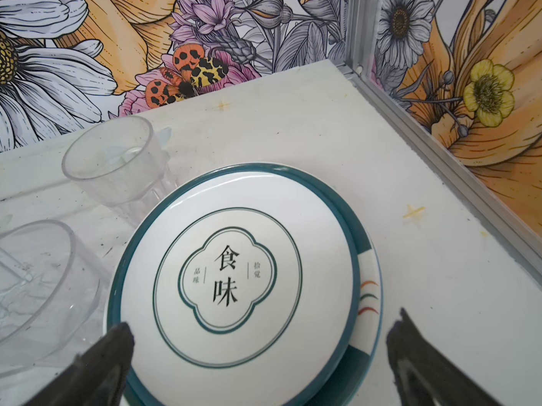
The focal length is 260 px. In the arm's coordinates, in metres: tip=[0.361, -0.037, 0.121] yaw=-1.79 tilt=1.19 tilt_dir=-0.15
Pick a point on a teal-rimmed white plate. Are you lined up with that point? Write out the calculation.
Teal-rimmed white plate: pixel (248, 286)
Going straight down, the gripper lands at: (279, 372)
Offset right in the image ≈ -0.022 m
Offset up in the image ≈ 0.052 m
Image right, in the arm's axes = (cos(yaw), sin(yaw)) = (cos(-1.79), sin(-1.79)) = (-0.217, -0.976)
Image up, in the arm's axes = (-sin(yaw), cos(yaw)) = (0.976, -0.217)
Move = offset right × image right + offset up × image up = -0.022 × (-0.217, -0.976) + 0.052 × (0.976, -0.217) = (0.056, 0.010) m
New position = tip + move = (0.361, -0.037) + (0.056, 0.010) = (0.417, -0.027) m
Length of the move = √(0.056² + 0.010²) = 0.057 m
Lined up (within 0.02 m)? 0.057 ≥ 0.02, so no
